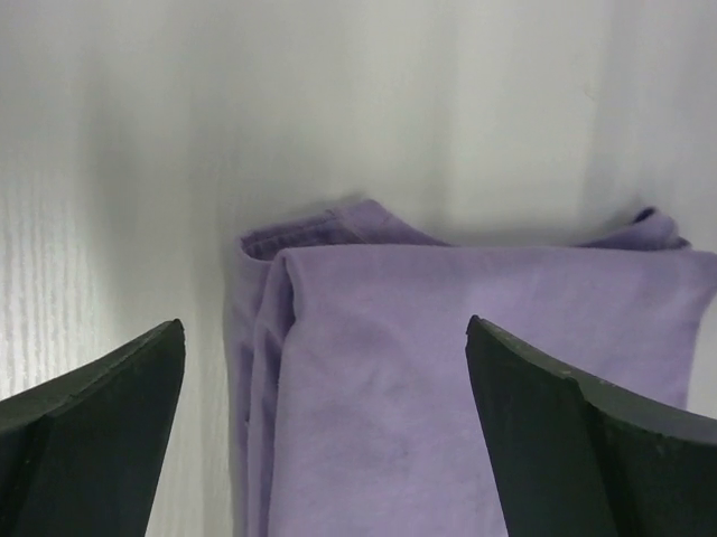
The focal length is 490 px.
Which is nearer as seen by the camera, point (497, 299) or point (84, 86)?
point (84, 86)

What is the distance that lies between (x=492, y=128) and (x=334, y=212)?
0.289 feet

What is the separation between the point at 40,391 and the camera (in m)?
0.09

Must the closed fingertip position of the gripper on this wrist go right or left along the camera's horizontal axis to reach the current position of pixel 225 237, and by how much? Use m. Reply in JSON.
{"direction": "left", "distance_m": 0.043}

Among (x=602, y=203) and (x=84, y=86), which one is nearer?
(x=84, y=86)

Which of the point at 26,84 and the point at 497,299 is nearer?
the point at 26,84

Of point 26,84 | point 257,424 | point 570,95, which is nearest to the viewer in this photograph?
point 26,84

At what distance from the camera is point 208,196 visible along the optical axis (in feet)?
0.61

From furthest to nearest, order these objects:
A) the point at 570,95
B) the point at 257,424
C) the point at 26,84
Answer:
the point at 570,95 > the point at 257,424 > the point at 26,84

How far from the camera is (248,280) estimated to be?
199 mm

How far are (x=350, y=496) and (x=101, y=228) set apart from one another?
0.16m

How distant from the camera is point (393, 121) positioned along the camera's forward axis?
0.21 m

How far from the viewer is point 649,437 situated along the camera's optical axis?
0.07 meters

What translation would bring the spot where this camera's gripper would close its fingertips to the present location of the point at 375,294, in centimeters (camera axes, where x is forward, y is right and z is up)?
(5.4, 1.7, 0.8)

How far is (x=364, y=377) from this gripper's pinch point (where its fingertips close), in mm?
71

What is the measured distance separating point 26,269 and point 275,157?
0.329ft

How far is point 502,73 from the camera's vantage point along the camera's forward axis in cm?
22.9

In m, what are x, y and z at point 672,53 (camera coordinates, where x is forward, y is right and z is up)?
(0.268, 0.169, 0.116)

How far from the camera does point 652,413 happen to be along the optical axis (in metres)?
0.08

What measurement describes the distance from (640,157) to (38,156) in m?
0.29

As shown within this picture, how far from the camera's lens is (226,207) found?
19.0 centimetres

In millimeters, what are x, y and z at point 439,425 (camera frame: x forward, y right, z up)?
(236, 39, -76)

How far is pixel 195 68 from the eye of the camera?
0.18 metres

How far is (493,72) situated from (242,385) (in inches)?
7.14

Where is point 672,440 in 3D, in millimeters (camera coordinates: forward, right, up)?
(63, 40, -22)

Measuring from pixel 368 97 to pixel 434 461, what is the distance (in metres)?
0.17

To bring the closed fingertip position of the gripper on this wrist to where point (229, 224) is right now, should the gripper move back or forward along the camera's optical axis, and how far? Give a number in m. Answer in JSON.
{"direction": "forward", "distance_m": 0.043}
